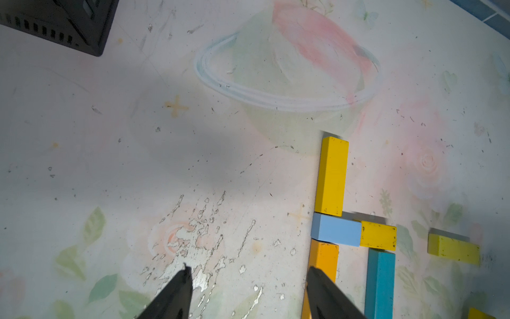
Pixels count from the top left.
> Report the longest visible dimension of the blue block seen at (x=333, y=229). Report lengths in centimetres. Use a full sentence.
Lengthwise, the blue block seen at (x=333, y=229) comes in at around 6.3 centimetres.
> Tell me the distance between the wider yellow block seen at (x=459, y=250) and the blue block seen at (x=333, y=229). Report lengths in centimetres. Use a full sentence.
The segment joining the wider yellow block seen at (x=459, y=250) and the blue block seen at (x=333, y=229) has a length of 22.6 centimetres.
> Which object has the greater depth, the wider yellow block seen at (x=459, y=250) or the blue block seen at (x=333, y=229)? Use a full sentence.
Checking the wider yellow block seen at (x=459, y=250) against the blue block seen at (x=333, y=229), the farther from the camera turns out to be the wider yellow block.
